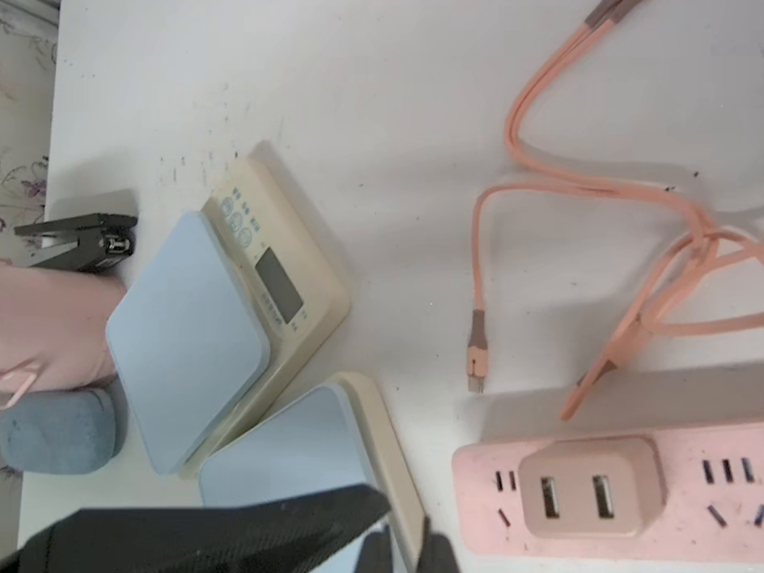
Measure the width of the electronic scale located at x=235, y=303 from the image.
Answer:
17.9 cm
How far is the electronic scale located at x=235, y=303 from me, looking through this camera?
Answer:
33.9 cm
